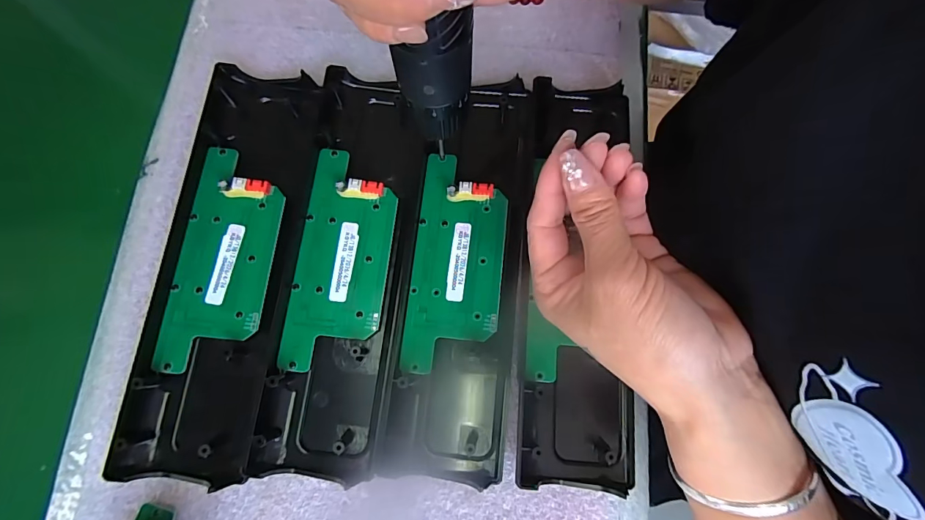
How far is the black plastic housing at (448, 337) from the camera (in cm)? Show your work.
Opposite edges: (476, 90), (440, 479)
Physical size ≈ 24.0 cm
Size in pixels = √((476 - 440)² + (479 - 90)²) = 391 px
Focal length ≈ 410 px
Depth = focal length · physical size / size in pixels = 410 · 24.0 / 391 = 25.2 cm
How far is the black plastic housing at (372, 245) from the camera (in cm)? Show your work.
Opposite edges: (364, 81), (321, 479)
Physical size ≈ 24.7 cm
Size in pixels = √((364 - 321)² + (479 - 81)²) = 400 px
Depth = focal length · physical size / size in pixels = 410 · 24.7 / 400 = 25.3 cm
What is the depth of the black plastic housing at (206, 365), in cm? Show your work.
Opposite edges: (267, 79), (173, 476)
Physical size ≈ 24.7 cm
Size in pixels = √((267 - 173)² + (476 - 79)²) = 408 px
Depth = focal length · physical size / size in pixels = 410 · 24.7 / 408 = 24.8 cm
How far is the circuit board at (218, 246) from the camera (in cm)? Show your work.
Opposite edges: (235, 149), (175, 375)
Physical size ≈ 14.0 cm
Size in pixels = √((235 - 175)² + (375 - 149)²) = 234 px
Depth = focal length · physical size / size in pixels = 410 · 14.0 / 234 = 24.5 cm
